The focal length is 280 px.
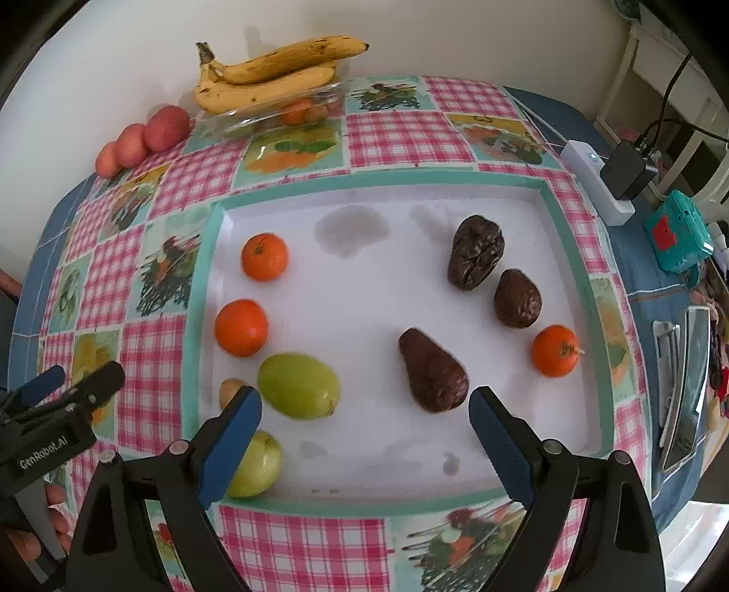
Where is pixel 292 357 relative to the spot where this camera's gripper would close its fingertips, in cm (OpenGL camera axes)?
(-4.1, 1.1, -2.5)

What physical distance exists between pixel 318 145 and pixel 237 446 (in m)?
0.28

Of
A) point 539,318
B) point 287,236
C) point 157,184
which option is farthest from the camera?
point 157,184

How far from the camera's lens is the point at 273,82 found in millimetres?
219

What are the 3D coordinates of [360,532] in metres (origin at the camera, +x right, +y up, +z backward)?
(-0.002, -0.145, -0.143)

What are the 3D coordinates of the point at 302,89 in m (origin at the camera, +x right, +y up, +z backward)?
(-0.066, 0.245, -0.228)

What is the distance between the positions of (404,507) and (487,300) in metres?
0.15

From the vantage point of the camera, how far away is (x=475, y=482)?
0.15 m

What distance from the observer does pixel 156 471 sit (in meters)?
0.05

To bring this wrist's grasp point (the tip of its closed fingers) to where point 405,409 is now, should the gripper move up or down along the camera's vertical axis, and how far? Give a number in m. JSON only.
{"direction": "down", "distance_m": 0.025}

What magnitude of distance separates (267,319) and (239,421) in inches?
3.91

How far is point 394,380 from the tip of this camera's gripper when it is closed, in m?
0.05

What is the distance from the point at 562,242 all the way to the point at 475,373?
134mm

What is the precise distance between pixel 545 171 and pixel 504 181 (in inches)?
3.46

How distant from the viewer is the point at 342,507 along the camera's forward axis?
14.1 cm

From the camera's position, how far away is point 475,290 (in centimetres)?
19.1

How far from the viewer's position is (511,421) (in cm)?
7.7

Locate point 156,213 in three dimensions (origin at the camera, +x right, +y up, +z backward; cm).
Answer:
(-24.3, 11.6, -24.7)

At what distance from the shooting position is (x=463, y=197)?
21.7 cm

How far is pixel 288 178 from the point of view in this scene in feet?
0.78

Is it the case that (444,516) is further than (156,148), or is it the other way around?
(156,148)

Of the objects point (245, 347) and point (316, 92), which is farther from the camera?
point (316, 92)

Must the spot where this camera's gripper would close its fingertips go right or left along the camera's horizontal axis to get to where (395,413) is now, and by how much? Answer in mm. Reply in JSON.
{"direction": "right", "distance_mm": 19}

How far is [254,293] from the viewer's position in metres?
0.20

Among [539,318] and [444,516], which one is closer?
[444,516]

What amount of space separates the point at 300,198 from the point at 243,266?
7.5 centimetres

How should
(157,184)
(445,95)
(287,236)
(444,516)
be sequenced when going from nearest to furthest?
(444,516), (287,236), (157,184), (445,95)
